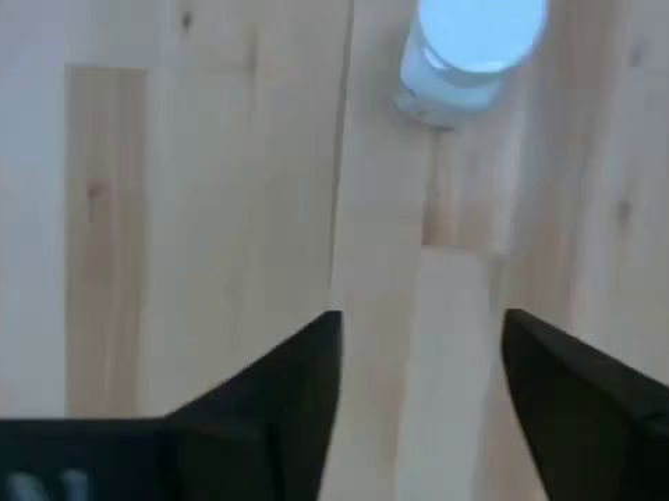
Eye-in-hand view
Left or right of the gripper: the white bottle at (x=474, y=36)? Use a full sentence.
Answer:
In the photo, the white bottle at (x=474, y=36) is found to the right of the gripper.
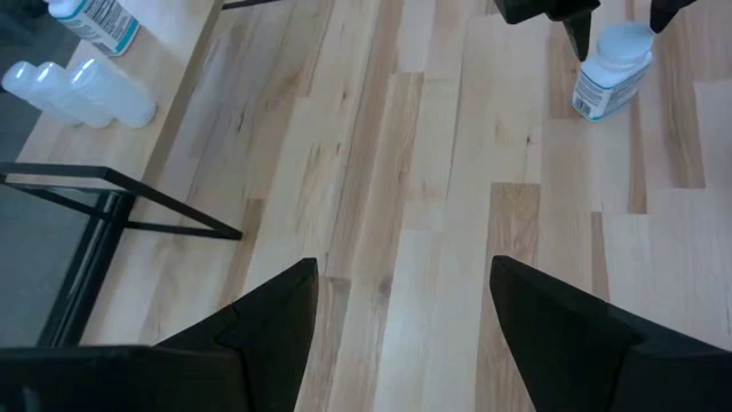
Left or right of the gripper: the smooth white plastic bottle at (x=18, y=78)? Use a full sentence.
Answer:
In the photo, the smooth white plastic bottle at (x=18, y=78) is found to the left of the gripper.
